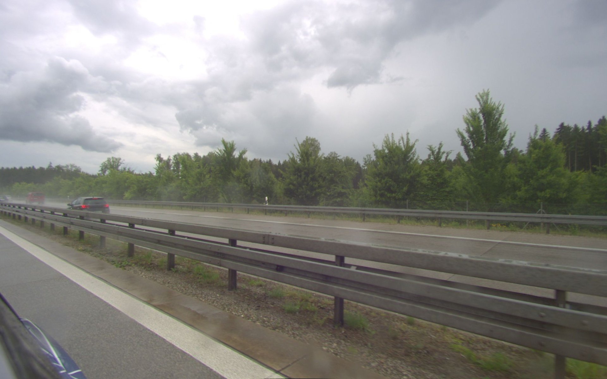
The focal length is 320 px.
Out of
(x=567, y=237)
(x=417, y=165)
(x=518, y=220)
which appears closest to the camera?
(x=567, y=237)

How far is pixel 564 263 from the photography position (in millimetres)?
2355

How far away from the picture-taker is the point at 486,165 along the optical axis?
1616 centimetres

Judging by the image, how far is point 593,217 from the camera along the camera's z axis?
11212 mm

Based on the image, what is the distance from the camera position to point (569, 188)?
13820mm

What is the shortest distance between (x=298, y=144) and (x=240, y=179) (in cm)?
740

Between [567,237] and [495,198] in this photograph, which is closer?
[567,237]

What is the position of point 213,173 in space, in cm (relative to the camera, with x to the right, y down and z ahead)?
(-887, -149, 3294)

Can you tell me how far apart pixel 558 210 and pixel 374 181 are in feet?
29.2

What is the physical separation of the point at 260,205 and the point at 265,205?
39 centimetres

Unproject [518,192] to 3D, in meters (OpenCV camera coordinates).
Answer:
(10.56, 0.19, 15.12)

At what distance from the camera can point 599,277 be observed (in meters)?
2.12

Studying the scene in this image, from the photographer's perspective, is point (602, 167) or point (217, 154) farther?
point (217, 154)

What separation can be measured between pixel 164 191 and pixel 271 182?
17543 mm

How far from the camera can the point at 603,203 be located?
13.9 metres

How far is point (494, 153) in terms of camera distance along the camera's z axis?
1613 centimetres

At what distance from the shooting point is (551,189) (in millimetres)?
13967

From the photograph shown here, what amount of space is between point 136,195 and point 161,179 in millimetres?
5324

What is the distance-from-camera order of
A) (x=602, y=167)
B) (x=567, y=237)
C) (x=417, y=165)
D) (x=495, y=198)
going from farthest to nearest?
(x=417, y=165), (x=495, y=198), (x=602, y=167), (x=567, y=237)

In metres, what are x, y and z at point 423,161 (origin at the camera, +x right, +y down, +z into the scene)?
(7.39, -1.55, 18.67)

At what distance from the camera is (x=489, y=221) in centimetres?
1332

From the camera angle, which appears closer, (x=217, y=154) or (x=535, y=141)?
(x=535, y=141)

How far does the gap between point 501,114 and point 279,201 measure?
46.5 feet
